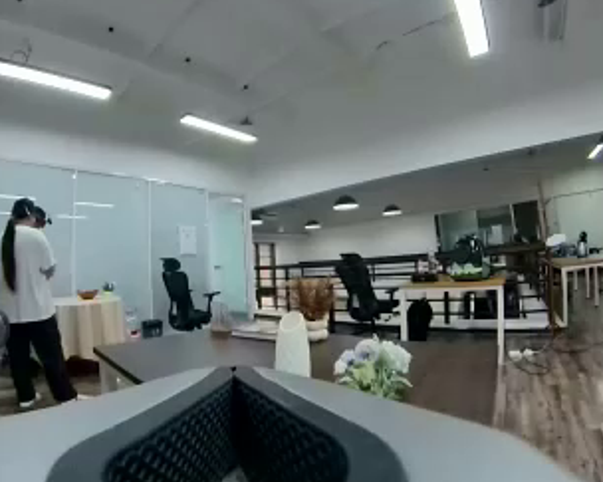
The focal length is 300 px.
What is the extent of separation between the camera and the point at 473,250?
8.454 ft

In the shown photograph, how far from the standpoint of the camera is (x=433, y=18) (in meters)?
2.866

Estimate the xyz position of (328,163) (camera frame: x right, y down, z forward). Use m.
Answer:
(0.433, -1.185, 4.587)

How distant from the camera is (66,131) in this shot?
2.900m

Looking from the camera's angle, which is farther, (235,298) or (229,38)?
(235,298)

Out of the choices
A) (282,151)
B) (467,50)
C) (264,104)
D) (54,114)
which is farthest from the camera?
(282,151)

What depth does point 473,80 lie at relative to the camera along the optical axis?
3361 millimetres

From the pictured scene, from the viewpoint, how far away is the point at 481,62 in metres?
3.281

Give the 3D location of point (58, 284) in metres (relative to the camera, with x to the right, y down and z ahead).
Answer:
(-2.723, 0.554, 2.707)

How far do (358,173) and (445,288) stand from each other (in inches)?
88.10

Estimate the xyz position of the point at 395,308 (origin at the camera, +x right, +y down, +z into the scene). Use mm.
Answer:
(1135, 804, 3605)

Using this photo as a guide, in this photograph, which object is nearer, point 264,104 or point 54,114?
point 54,114

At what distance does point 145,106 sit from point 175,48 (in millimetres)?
1170

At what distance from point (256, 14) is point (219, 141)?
105.09 inches

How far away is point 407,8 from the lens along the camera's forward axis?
108.42 inches

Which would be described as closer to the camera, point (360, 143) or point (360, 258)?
point (360, 258)

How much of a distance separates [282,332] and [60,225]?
11.577ft

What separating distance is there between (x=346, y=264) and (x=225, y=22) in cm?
303.0

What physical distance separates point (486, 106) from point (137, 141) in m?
4.673

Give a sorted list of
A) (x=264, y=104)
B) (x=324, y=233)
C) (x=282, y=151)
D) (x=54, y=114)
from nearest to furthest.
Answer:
(x=54, y=114) → (x=264, y=104) → (x=282, y=151) → (x=324, y=233)

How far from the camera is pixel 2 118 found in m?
2.222

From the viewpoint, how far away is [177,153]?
430.7 cm

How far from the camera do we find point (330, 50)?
341.1 centimetres
